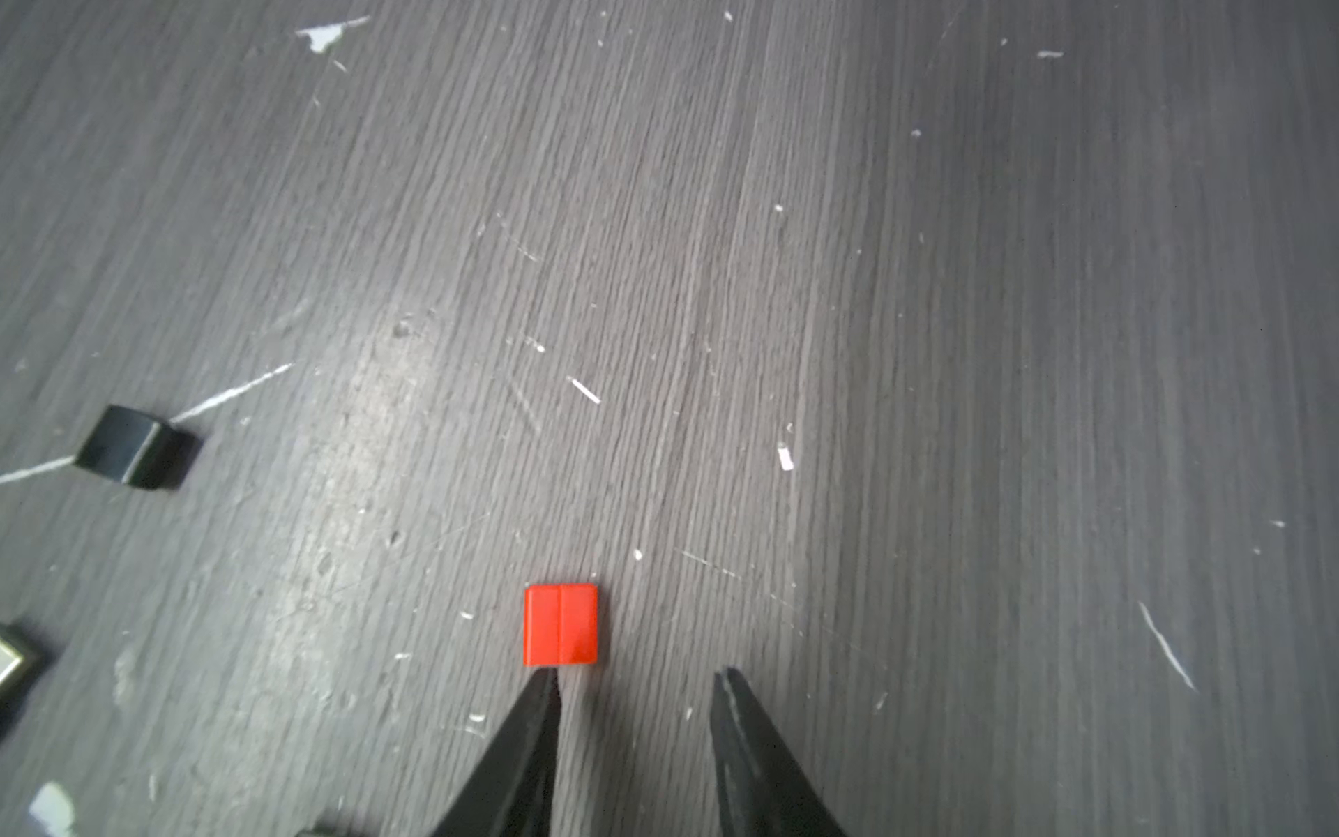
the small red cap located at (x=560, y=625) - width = 17 millimeters
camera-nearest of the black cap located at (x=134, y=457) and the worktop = the black cap
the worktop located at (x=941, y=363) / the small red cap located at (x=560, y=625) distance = 127 millimeters
